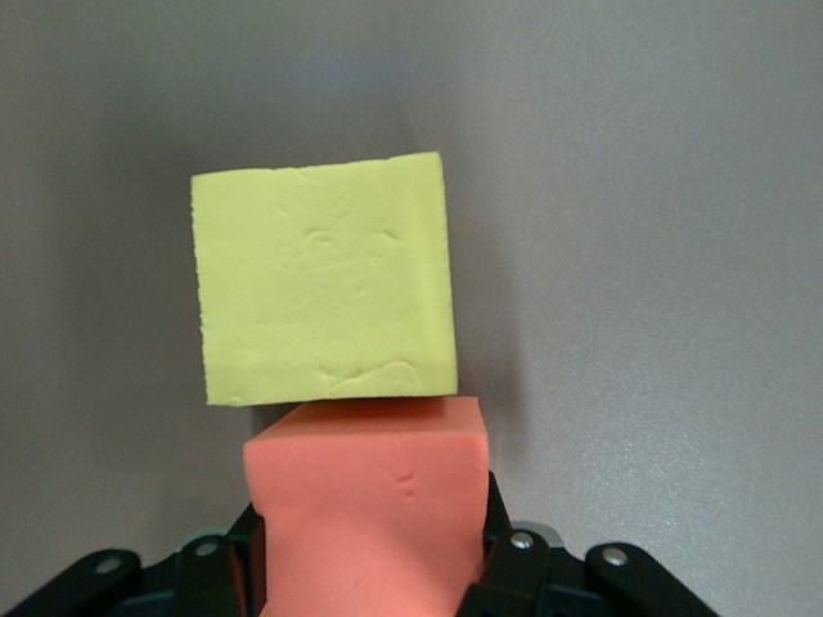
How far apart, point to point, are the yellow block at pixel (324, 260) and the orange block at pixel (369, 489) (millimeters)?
~58 millimeters

